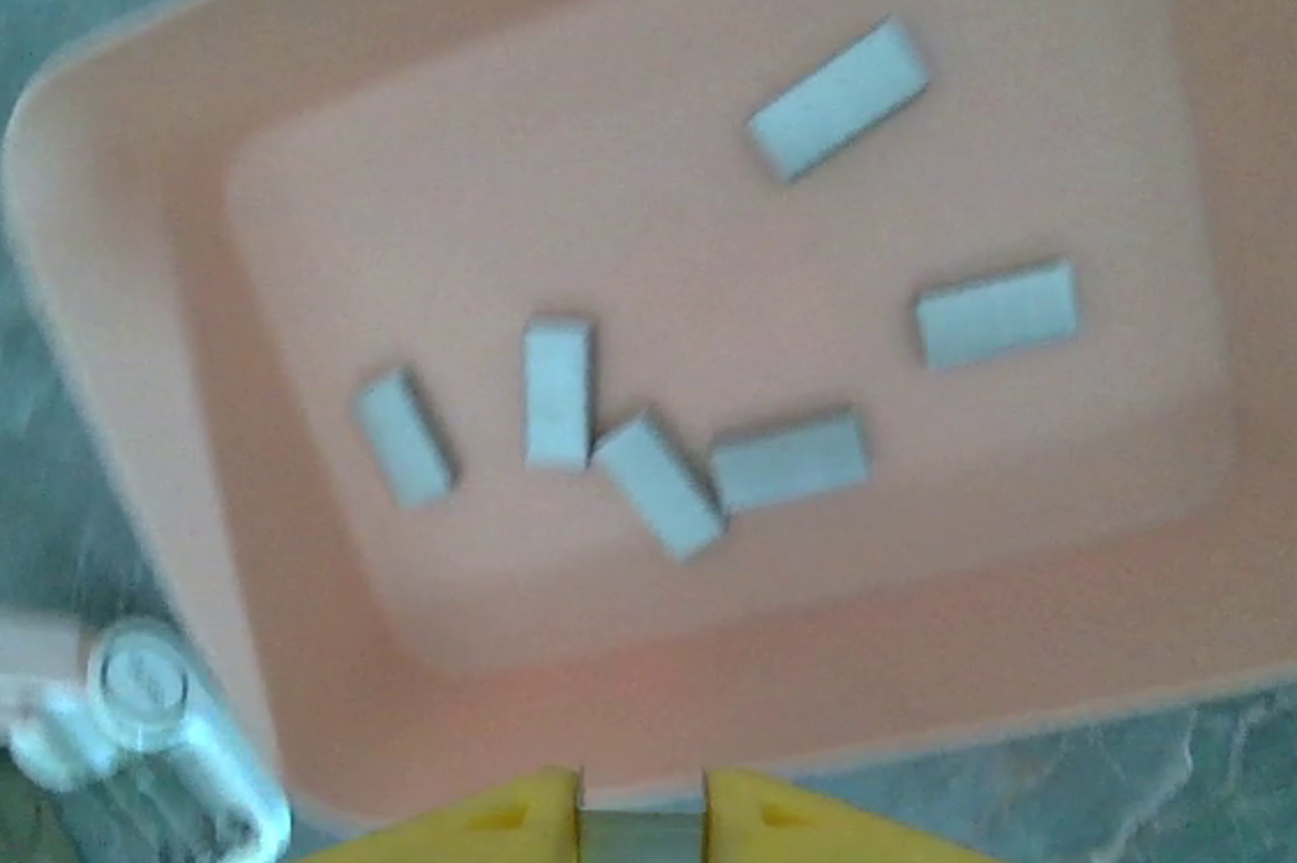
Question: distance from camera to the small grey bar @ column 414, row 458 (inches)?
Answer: 7.1 in

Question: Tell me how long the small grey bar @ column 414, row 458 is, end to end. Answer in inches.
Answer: 1.0 in

